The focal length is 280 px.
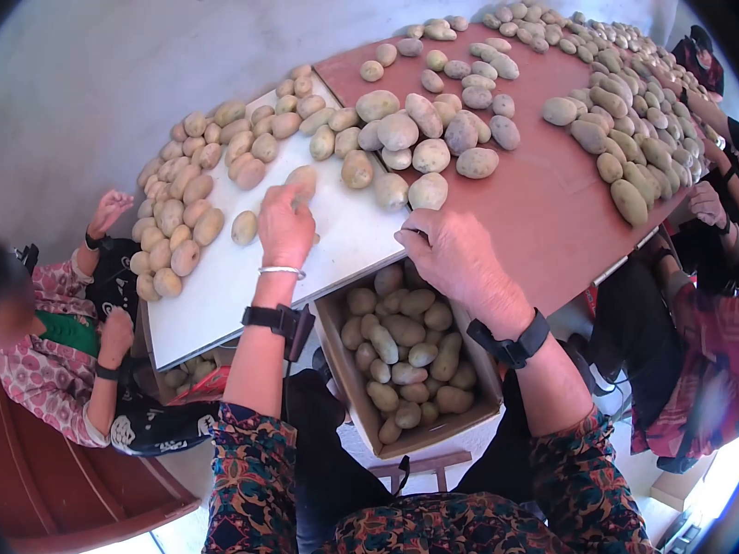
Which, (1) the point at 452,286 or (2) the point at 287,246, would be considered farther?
(2) the point at 287,246

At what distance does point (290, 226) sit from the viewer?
32.7 centimetres

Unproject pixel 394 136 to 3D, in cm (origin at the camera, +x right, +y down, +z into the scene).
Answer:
(3.8, -20.3, 37.5)

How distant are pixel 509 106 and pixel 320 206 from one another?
1.348 feet

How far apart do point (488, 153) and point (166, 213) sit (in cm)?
63.8

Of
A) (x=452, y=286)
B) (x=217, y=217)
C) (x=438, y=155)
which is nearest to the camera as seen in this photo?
(x=452, y=286)

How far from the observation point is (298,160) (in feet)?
1.68

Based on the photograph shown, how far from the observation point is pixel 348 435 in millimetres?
725

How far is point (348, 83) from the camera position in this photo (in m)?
0.54

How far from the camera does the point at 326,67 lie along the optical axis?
1.879 feet

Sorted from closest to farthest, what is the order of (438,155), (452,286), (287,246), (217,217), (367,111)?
(452,286) < (287,246) < (438,155) < (367,111) < (217,217)

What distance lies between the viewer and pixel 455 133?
397 millimetres

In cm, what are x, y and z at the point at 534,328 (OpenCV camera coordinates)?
(14.9, 4.5, 22.2)

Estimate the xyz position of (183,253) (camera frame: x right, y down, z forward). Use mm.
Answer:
(-345, -46, 446)

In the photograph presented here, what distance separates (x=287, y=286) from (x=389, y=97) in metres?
0.38

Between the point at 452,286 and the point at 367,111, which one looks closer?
the point at 452,286

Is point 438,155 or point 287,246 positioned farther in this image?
point 438,155

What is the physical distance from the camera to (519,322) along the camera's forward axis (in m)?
0.22

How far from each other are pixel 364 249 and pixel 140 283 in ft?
1.55

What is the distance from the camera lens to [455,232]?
243 mm

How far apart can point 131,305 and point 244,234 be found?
58.0 centimetres

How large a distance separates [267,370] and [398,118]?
39.4 centimetres

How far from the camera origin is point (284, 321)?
31.1 centimetres
